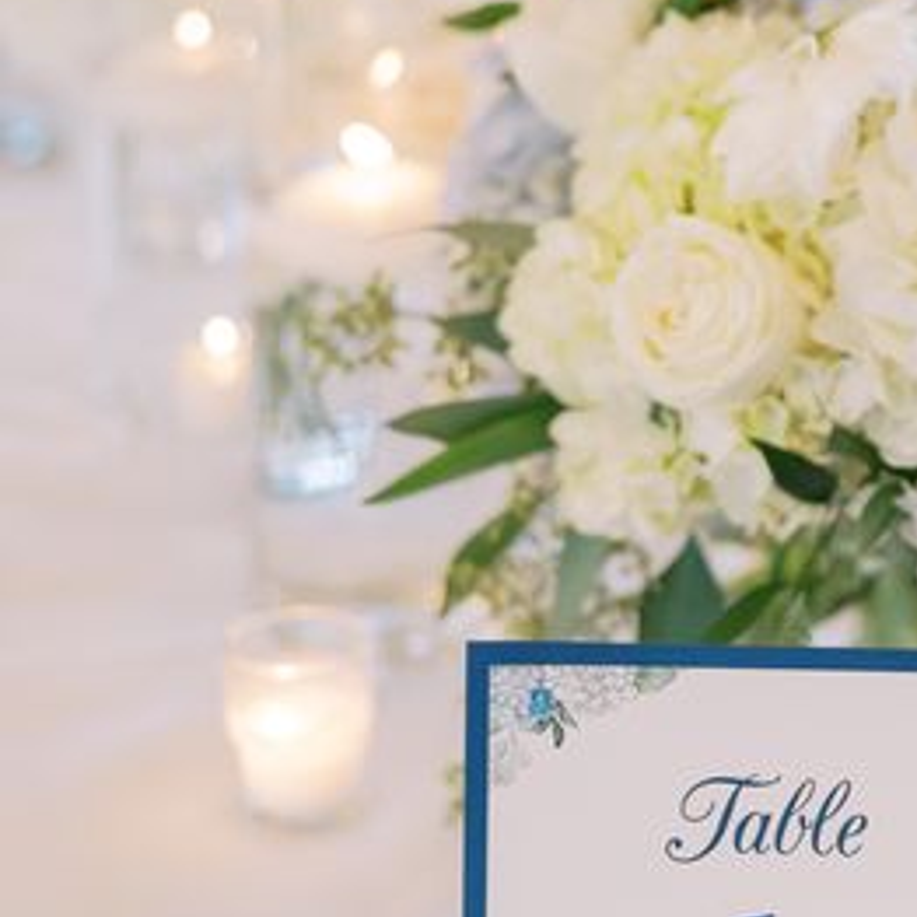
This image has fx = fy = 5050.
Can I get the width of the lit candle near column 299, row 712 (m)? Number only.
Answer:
0.04
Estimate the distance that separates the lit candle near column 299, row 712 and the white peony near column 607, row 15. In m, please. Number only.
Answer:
0.22
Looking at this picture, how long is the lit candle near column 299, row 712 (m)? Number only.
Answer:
0.06
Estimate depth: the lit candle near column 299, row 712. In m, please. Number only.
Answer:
1.41
